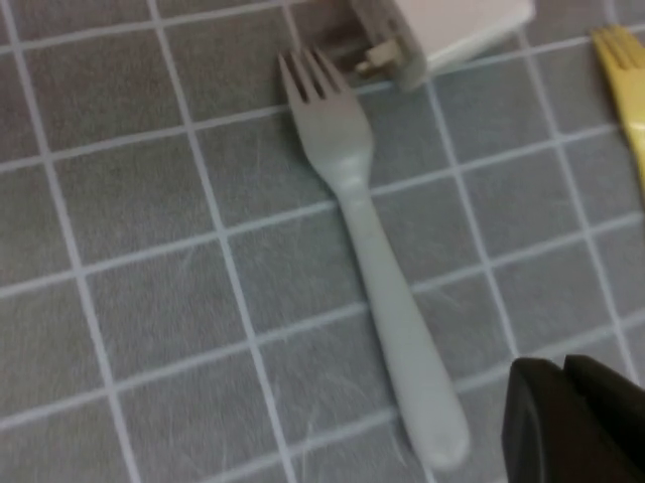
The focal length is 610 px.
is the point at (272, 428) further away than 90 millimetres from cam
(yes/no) yes
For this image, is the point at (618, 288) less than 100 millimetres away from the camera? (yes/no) no
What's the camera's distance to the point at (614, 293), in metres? I'd estimate 0.246 metres.
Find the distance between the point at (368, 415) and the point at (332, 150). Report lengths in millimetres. approx 96 millimetres
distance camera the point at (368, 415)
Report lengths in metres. It's roughly 0.214 metres from the lens.
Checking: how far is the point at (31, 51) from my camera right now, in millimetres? Around 204 millimetres.
